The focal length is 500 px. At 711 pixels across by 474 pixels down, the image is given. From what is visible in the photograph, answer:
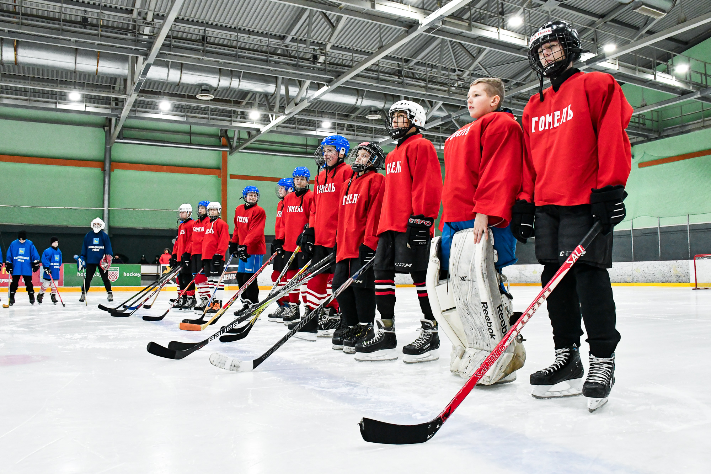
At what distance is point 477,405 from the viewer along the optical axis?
1.67 m

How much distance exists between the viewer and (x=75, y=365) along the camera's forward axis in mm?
2475

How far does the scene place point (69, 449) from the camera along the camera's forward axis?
1.26 metres

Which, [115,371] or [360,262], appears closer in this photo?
[115,371]

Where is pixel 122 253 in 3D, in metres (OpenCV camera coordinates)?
(-6.49, 0.47, 13.79)

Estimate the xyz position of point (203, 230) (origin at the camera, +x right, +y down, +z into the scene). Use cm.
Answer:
(-192, -8, 626)

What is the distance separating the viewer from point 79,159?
14.0 m

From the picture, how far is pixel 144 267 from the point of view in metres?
12.2

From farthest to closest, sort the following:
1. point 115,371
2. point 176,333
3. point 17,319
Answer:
point 17,319, point 176,333, point 115,371

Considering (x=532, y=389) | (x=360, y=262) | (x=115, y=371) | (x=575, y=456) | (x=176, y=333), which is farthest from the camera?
(x=176, y=333)

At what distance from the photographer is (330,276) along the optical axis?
384cm

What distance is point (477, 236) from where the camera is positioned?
77.5 inches

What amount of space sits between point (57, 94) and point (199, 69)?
439cm

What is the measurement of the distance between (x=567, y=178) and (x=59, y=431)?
1.79m

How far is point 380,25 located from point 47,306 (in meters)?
7.22

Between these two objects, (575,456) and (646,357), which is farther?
(646,357)

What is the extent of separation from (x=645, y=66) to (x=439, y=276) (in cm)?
1476

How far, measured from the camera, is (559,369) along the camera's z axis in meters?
1.83

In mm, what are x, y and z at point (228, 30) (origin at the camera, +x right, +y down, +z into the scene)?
(-2388, -3876, 9273)

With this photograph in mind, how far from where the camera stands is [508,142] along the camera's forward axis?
204 centimetres

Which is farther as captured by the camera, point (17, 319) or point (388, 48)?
point (388, 48)

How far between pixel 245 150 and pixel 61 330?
12223 millimetres

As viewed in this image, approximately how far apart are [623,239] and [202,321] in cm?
1288
